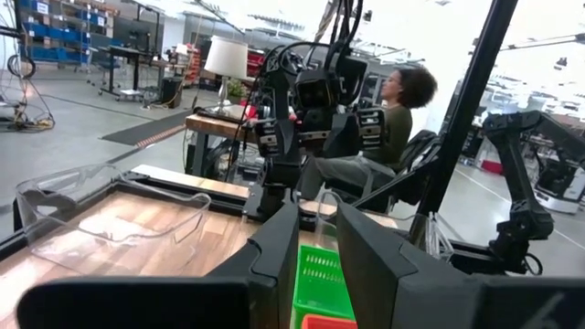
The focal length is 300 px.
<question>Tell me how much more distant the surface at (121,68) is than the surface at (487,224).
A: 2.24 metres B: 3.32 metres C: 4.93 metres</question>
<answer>A</answer>
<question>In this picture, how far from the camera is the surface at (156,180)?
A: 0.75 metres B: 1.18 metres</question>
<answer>A</answer>
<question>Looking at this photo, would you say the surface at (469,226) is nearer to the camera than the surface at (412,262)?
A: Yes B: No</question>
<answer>B</answer>
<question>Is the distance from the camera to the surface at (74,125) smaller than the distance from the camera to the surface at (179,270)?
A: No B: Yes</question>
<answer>A</answer>
